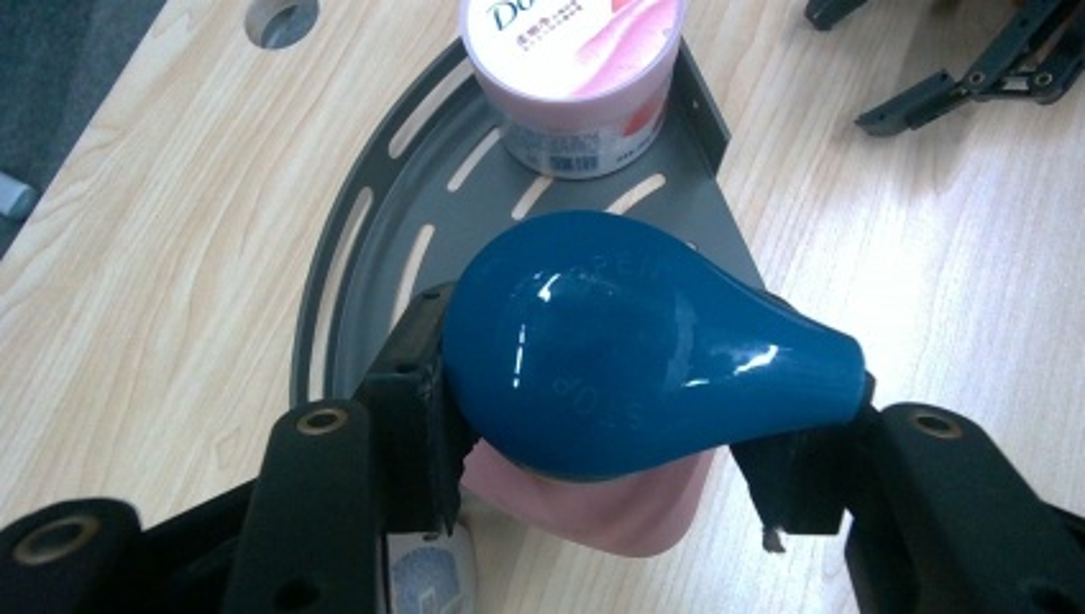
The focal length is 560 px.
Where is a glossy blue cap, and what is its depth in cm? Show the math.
Pixel: (628, 364)
Edges: (447, 377), (776, 299)
Span in the image = √((776 − 447)² + (377 − 299)²) = 338 px
Real span ≈ 4.9 cm
Distance from the camera = focal length × real span / span in the image = 560 × 4.9 / 338 = 8.1 cm
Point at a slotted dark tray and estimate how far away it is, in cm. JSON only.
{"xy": [438, 190], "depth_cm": 29.9}
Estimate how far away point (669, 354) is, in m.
0.075
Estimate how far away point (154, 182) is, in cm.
32.8
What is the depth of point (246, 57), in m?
0.342
